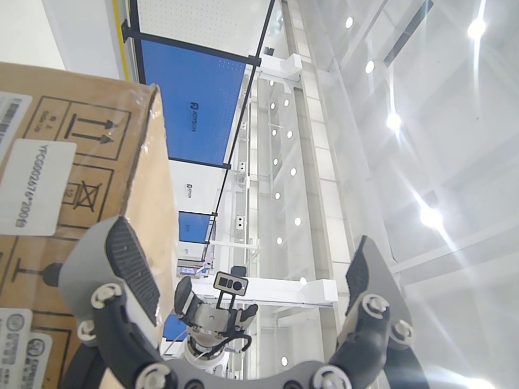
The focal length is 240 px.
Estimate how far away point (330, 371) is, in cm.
6.1
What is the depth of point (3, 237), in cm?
9.8
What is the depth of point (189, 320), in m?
0.37
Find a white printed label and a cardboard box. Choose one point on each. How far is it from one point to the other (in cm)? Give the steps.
White printed label: pixel (29, 199), depth: about 10.5 cm
Cardboard box: pixel (116, 166), depth: about 12.0 cm
Gap across the image: about 3.9 cm
Depth gap = 12.0 - 10.5 = 1.5 cm
Distance = sqrt(gap across the image^2 + depth gap^2) = sqrt(3.9^2 + 1.5^2) = 4.2 cm
